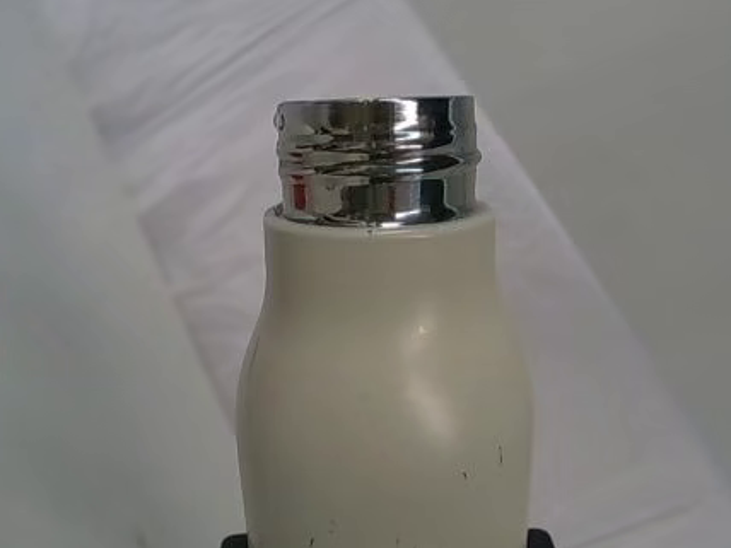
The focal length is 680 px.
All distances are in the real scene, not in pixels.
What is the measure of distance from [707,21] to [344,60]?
454 mm

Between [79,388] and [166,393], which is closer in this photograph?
[79,388]

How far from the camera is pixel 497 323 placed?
0.135 metres

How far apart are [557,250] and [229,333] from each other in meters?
0.297

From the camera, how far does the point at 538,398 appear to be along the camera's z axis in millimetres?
519

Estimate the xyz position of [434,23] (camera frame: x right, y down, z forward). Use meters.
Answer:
(0.091, -0.327, 0.914)

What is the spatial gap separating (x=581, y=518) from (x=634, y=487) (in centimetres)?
4.5

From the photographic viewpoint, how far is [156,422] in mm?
431

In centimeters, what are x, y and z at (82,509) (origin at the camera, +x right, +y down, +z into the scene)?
(-14.1, 11.7, 32.3)

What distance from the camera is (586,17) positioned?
2.784 ft

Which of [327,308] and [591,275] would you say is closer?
[327,308]

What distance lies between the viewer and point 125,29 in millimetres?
735

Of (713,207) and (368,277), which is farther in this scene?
(713,207)

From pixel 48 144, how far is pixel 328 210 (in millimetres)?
493

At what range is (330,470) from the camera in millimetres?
126

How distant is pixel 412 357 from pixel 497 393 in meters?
0.021

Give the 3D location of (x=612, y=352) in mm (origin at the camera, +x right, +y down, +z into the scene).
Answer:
(190, 61, 515)

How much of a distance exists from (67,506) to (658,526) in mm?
397

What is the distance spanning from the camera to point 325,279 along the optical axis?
4.86 inches

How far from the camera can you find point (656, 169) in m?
0.784

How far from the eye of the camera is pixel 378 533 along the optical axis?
0.127m

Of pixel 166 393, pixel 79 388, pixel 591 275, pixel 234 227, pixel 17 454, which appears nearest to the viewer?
pixel 17 454

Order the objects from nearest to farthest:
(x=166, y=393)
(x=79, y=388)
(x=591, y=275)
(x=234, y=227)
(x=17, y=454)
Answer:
(x=17, y=454) < (x=79, y=388) < (x=166, y=393) < (x=591, y=275) < (x=234, y=227)
